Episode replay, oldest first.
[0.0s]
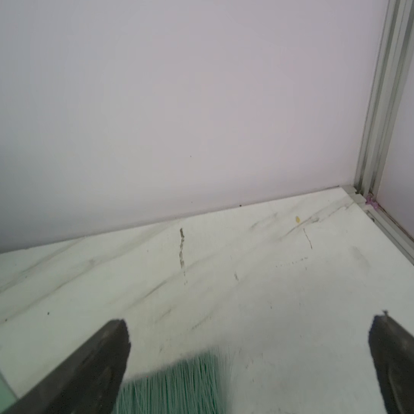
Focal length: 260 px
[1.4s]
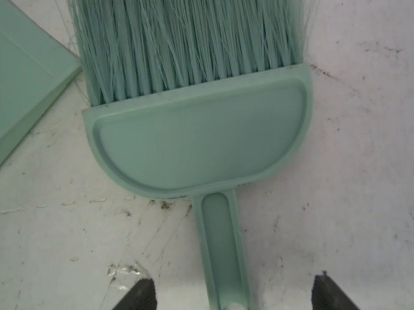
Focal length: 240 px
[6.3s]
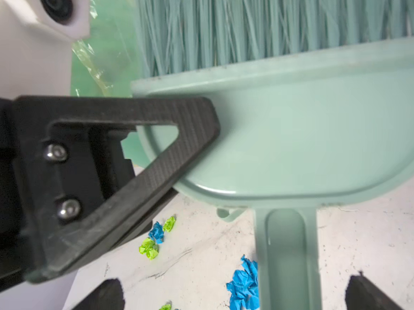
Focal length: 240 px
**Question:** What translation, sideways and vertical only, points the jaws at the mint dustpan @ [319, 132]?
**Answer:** 3.3 centimeters to the right, 5.5 centimeters up

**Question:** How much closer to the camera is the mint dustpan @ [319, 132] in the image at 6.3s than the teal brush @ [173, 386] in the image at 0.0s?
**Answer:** 13.8 centimeters

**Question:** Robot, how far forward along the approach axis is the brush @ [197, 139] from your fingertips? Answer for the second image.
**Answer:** 5.8 centimeters

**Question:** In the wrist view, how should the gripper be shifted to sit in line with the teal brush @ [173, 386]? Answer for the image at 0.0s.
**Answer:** 6.1 centimeters to the left, 16.1 centimeters down

